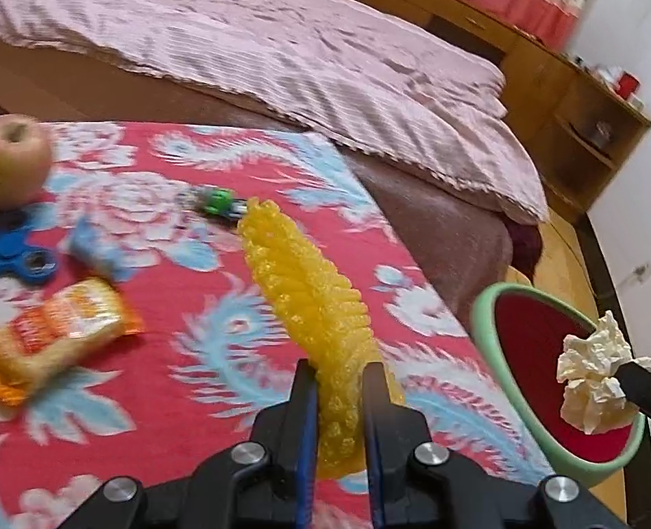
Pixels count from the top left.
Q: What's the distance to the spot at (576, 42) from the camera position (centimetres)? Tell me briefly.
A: That's 244.1 cm.
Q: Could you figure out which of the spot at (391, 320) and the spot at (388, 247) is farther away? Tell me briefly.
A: Probably the spot at (388, 247).
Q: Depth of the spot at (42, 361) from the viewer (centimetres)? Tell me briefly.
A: The spot at (42, 361) sits about 17.4 cm away.
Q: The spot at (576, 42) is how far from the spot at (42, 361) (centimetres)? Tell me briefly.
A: 349.0 cm
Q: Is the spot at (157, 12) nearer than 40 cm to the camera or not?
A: no
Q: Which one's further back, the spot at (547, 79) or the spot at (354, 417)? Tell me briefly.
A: Looks like the spot at (547, 79).
